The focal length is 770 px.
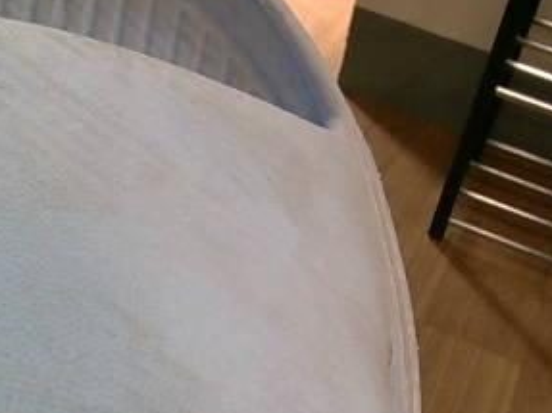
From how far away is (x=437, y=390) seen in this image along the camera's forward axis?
663 mm

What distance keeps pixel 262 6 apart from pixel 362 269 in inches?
1.63

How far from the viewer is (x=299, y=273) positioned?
0.240ft

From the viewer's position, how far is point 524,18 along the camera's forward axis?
25.90 inches

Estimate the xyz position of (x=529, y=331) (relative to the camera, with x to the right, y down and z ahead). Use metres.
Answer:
(0.249, 0.122, 0.728)

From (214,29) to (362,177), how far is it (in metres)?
0.03

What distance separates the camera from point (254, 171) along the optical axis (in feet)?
0.26

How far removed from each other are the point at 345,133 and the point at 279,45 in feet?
0.05

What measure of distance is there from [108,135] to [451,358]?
66.3 centimetres

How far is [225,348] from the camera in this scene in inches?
2.47

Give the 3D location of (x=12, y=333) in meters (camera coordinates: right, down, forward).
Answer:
(-0.020, 0.010, 0.058)

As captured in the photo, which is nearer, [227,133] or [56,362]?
[56,362]

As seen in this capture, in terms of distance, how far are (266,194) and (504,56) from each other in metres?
0.67

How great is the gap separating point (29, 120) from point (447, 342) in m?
0.68

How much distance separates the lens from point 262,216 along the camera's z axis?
7.5cm

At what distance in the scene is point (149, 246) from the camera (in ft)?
0.21

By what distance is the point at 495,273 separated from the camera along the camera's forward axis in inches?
30.76

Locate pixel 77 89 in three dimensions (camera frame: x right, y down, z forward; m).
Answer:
(-0.018, -0.011, 0.073)

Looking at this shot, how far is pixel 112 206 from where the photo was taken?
6.6 centimetres
